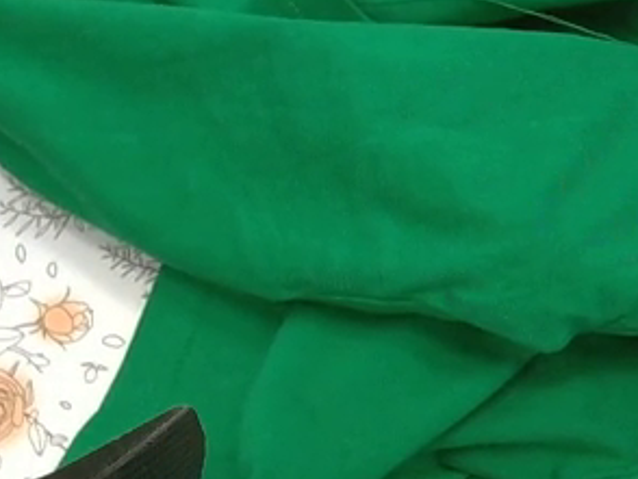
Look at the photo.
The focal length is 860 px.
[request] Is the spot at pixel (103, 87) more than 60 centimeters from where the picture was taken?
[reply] No
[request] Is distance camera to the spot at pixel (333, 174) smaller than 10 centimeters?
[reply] No
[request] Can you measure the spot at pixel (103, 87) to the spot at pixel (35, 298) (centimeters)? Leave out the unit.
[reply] 8.9
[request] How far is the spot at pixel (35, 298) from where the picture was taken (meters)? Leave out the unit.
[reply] 0.330
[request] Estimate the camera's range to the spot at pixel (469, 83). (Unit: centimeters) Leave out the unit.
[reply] 25.0
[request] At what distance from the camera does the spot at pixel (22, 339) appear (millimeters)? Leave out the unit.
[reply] 324
